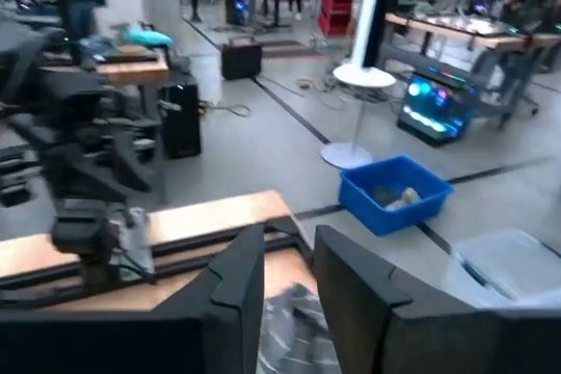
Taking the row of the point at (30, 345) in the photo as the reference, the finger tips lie above it.
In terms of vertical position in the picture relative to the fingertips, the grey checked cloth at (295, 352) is further down.
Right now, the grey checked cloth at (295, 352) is 41.7cm from the gripper tips.
